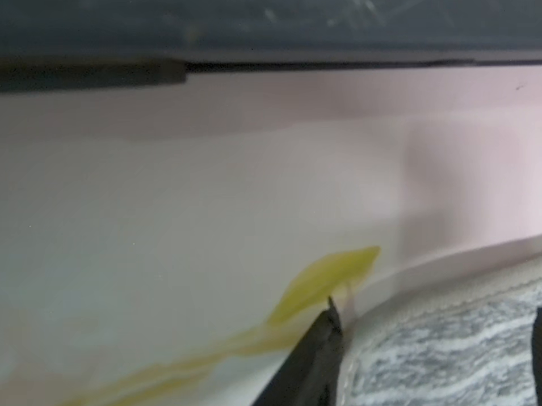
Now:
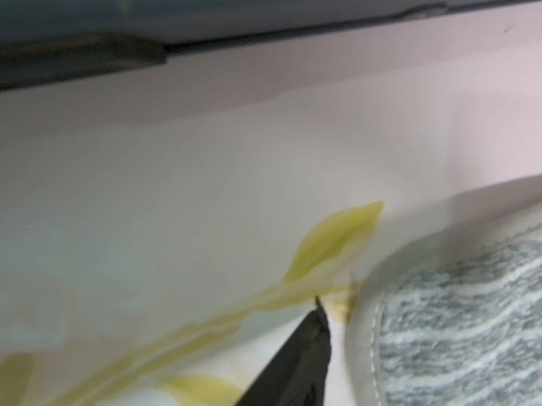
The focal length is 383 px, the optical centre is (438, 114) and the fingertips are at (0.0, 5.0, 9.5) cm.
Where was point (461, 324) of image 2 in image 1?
[435, 382]
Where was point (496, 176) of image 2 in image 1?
[490, 234]
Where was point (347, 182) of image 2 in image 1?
[345, 225]
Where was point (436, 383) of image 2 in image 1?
out of view
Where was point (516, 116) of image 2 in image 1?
[517, 172]
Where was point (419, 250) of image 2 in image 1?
[402, 305]
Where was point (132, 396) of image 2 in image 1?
out of view
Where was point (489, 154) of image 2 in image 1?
[487, 208]
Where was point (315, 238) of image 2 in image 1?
[306, 279]
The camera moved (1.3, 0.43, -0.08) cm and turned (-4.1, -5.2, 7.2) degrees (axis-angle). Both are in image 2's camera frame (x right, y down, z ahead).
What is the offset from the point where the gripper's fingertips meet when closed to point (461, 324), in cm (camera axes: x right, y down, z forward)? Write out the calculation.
Match in image 1: (435, 382)
Lens distortion: small
With the camera's turn undone = (435, 382) rotated by (4.1, 5.2, -7.2) degrees = (500, 341)
Disparity in x = 500 − 461 = 39 px
Pixels from centre = 500 − 438 = 62 px
Depth = (focal length × move right − pixels from centre × move ahead) ÷ disparity = (383 × 1.3 − 62 × (-0.08)) ÷ 39 = (497.9 − (-4.96)) ÷ 39 = 502.86 ÷ 39 = 12.9 cm
Right of the camera ≈ 0.8 cm
Down from the camera ≈ 6.7 cm
From the fingertips = (right, down, depth) − fingertips = (0.8, 6.7, 12.9) − (0.0, 5.0, 9.5) = (0.8, 1.7, 3.4) cm
Between the fingers? no
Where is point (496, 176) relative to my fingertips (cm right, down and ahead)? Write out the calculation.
Match in image 1: (490, 234)
Lens distortion: small
With the camera's turn undone = (490, 234) rotated by (4.1, 5.2, -7.2) degrees = (538, 197)
Disparity in x = 538 − 496 = 42 px
Pixels from centre = 538 − 438 = 100 px
Depth = (focal length × move right − pixels from centre × move ahead) ÷ disparity = (383 × 1.3 − 100 × (-0.08)) ÷ 42 = (497.9 − (-8)) ÷ 42 = 505.9 ÷ 42 = 12.0 cm
Right of the camera = (x − centre x) × depth ÷ focal length = (496 − 438) × 12.0 ÷ 383 = 1.8 cm
Down from the camera = (y − centre y) × depth ÷ focal length = (176 − 114) × 12.0 ÷ 383 = 1.9 cm
From the fingertips = (right, down, depth) − fingertips = (1.8, 1.9, 12.0) − (0.0, 5.0, 9.5) = (1.8, -3.1, 2.5) cm
Between the fingers? no
